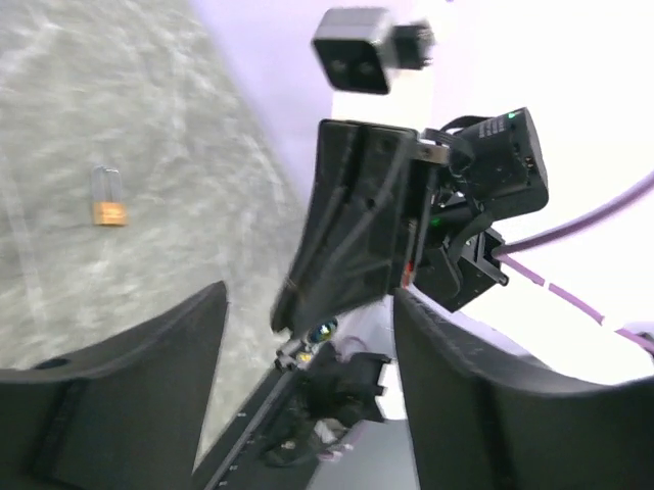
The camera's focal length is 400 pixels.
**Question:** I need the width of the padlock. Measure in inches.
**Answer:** I'd put it at 1.2 in.

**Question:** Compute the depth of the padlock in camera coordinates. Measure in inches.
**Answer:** About 17.8 in from the camera.

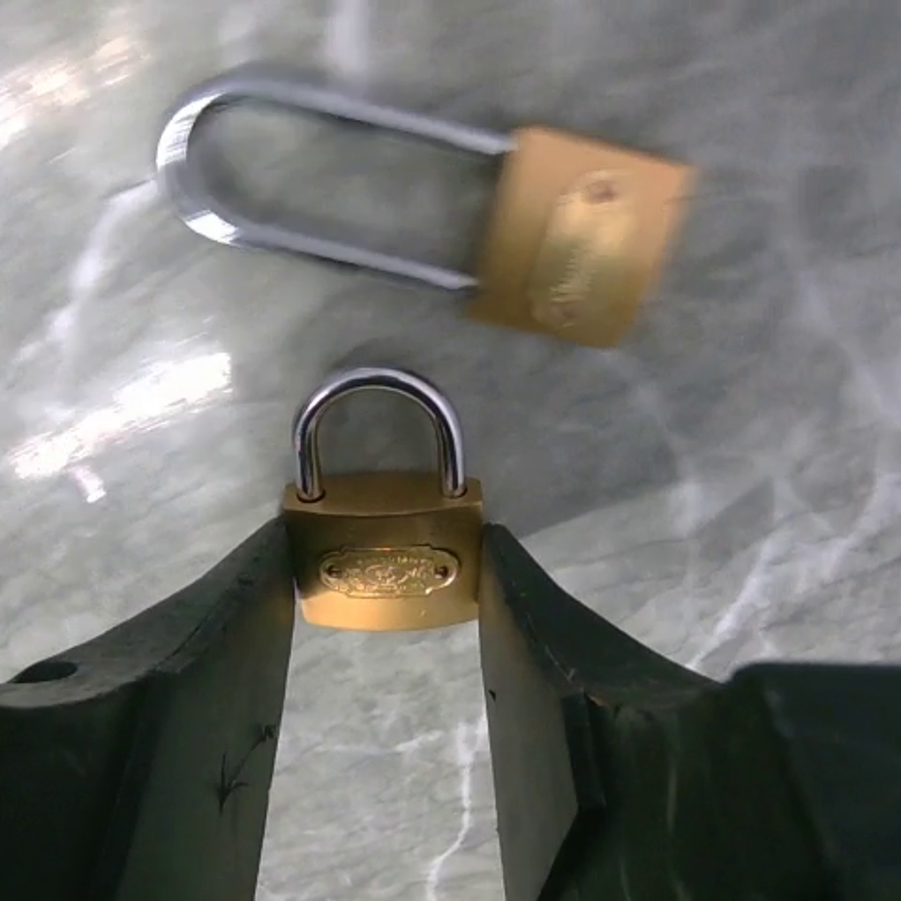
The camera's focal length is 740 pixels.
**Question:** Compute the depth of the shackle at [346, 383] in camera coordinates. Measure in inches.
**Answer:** About 5.0 in from the camera.

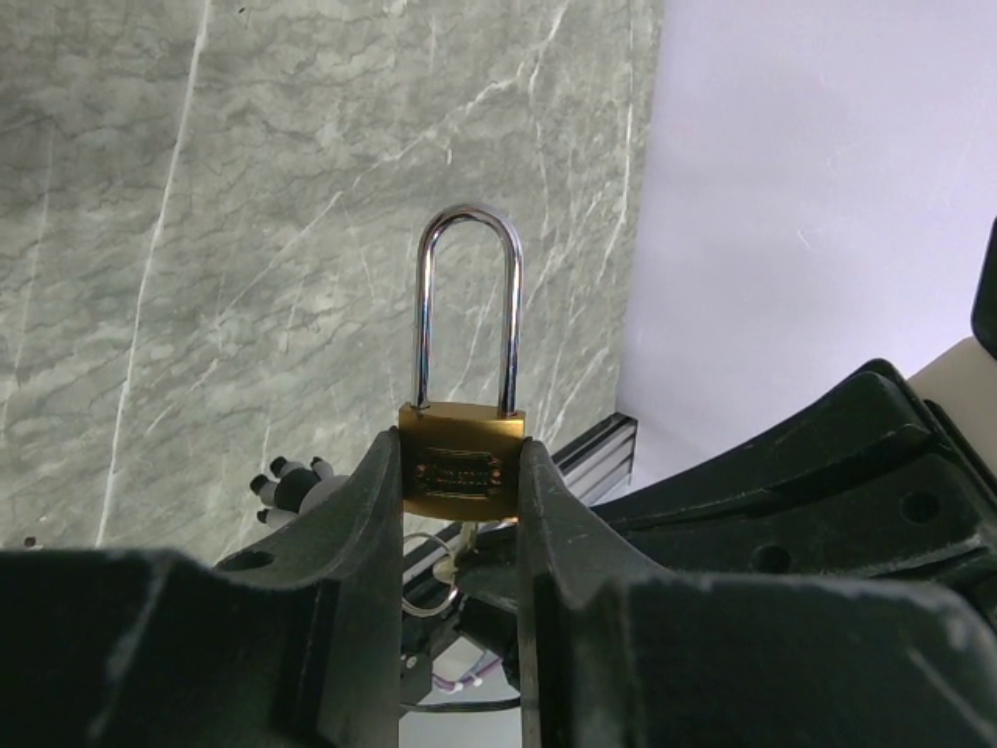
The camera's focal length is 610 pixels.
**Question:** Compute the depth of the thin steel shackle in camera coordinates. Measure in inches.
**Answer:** About 5.2 in from the camera.

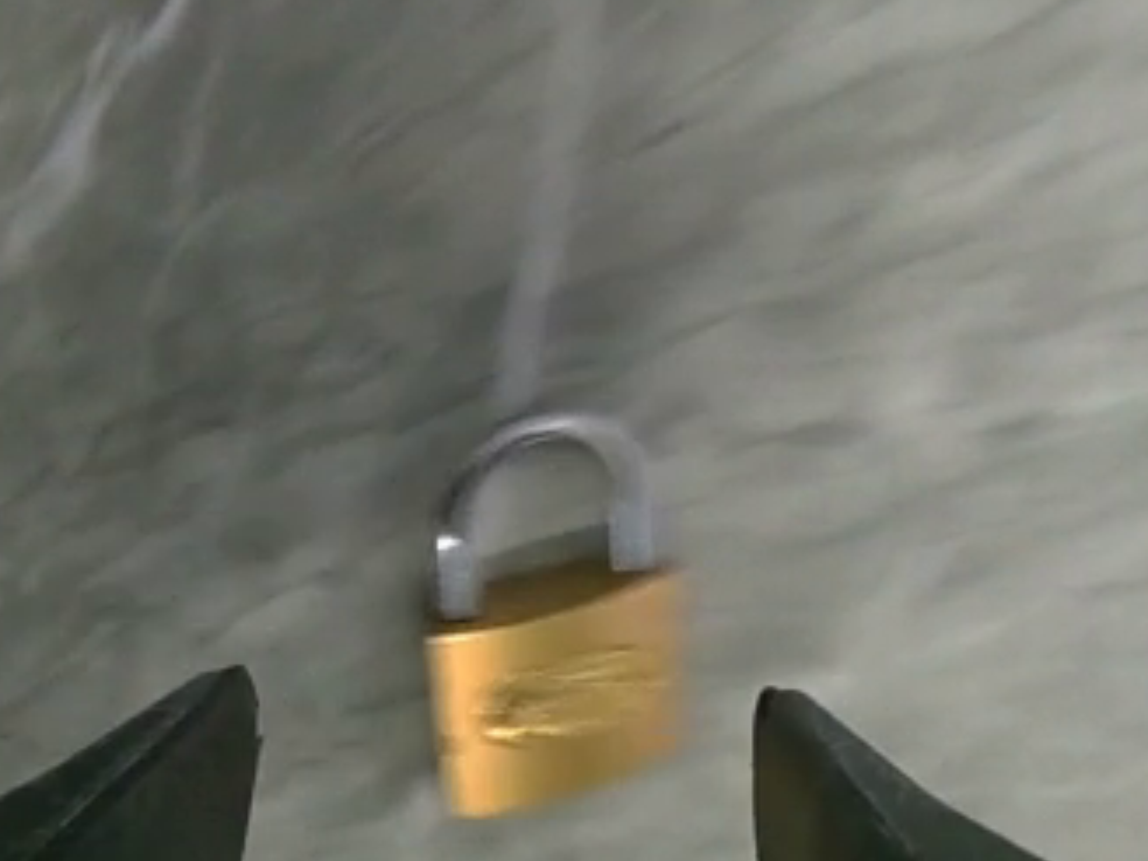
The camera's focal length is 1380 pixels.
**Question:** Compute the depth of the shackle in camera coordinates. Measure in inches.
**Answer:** About 7.5 in from the camera.

